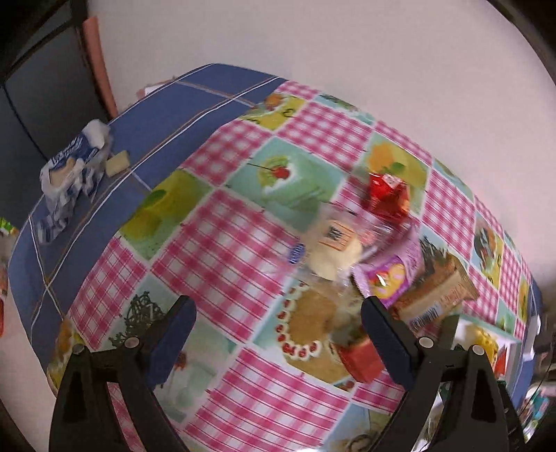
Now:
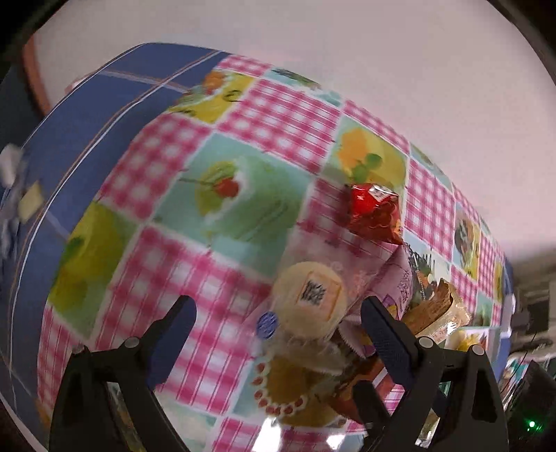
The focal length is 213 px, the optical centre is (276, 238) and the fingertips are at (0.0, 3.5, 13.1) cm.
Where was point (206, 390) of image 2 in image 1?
[235, 315]
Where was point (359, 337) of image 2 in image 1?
[370, 283]
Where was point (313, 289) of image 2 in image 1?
[333, 230]
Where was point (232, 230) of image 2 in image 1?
[281, 199]
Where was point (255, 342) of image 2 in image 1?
[286, 280]
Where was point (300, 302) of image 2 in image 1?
[323, 238]
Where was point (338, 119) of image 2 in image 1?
[370, 134]
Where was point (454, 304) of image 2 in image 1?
[457, 273]
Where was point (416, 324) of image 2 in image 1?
[424, 289]
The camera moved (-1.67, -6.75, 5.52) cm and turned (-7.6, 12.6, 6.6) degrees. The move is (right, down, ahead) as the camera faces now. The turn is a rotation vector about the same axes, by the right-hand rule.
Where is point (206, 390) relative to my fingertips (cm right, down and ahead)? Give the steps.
Match in image 1: (235, 315)
Lens distortion: too large to triangulate
Depth ≈ 13.2 cm
Right of the camera ≈ -5.7 cm
Down from the camera ≈ 12.2 cm
Offset = (right, down, depth) - fingertips = (-5.7, 12.2, 13.2) - (0.0, 3.5, 13.1) = (-5.7, 8.7, 0.1) cm
Would the fingertips close on that exact spot? no
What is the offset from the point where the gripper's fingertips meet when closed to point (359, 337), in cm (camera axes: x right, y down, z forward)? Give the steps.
Match in image 1: (370, 283)
Lens distortion: too large to triangulate
Depth ≈ 14.3 cm
Right of the camera ≈ 6.4 cm
Down from the camera ≈ 7.6 cm
Offset = (right, down, depth) - fingertips = (6.4, 7.6, 14.3) - (0.0, 3.5, 13.1) = (6.4, 4.1, 1.2) cm
Would the fingertips close on that exact spot? no
